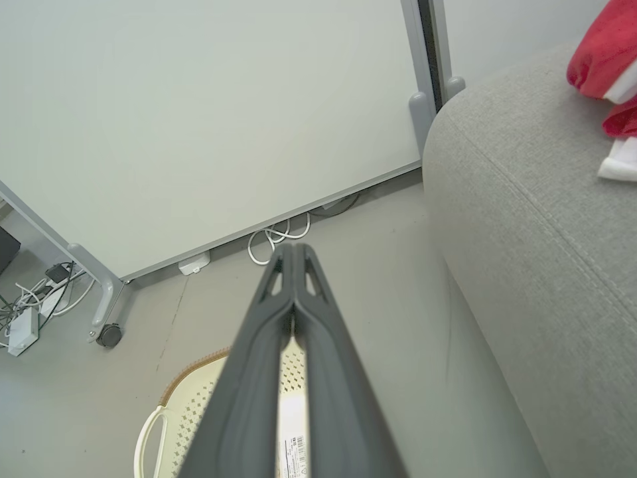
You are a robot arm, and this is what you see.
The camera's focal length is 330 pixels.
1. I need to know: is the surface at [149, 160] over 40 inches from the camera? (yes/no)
No.
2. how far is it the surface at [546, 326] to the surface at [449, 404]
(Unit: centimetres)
31.0 centimetres.
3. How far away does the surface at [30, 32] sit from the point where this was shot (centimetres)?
53.4 centimetres.
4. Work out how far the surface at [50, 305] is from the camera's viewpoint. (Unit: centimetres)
111.2 centimetres.
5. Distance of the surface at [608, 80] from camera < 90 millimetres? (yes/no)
No.
